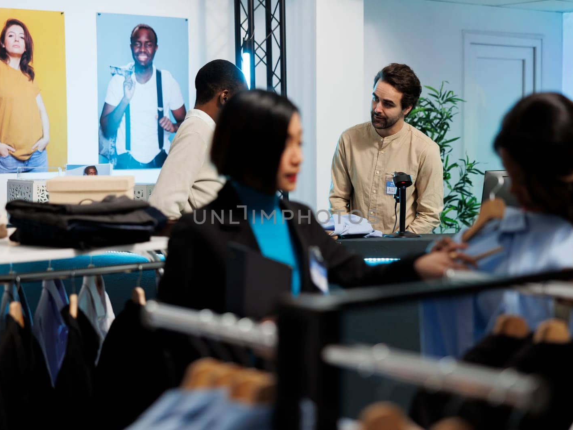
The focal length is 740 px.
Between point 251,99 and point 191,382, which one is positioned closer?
point 191,382

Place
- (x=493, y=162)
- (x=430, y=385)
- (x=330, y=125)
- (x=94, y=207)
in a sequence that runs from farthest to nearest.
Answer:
(x=493, y=162), (x=330, y=125), (x=94, y=207), (x=430, y=385)

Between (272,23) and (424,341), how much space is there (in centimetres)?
510

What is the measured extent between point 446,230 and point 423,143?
3891 mm

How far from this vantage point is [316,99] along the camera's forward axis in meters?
5.94

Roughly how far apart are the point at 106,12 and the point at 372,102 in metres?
3.02

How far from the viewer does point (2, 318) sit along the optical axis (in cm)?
202

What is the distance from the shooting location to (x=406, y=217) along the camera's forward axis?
3832 mm

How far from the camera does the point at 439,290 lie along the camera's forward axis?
1.06m

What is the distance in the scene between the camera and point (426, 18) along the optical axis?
24.0ft

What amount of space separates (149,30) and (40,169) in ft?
4.82

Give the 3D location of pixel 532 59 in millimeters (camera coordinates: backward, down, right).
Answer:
(-8218, -1732, 2738)

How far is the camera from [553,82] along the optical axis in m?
8.42

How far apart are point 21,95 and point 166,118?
1.19 m

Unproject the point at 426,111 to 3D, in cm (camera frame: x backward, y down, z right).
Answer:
(-676, -95, 128)

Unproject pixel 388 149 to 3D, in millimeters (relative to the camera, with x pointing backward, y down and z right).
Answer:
(-3923, -349, 545)

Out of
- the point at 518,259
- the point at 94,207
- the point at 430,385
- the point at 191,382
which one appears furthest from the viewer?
the point at 94,207

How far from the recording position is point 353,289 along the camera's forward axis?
185 centimetres

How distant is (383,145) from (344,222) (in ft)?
3.15

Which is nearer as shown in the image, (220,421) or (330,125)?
(220,421)

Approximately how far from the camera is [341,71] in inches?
236

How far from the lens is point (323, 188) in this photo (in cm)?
621

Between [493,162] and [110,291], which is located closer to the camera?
[110,291]
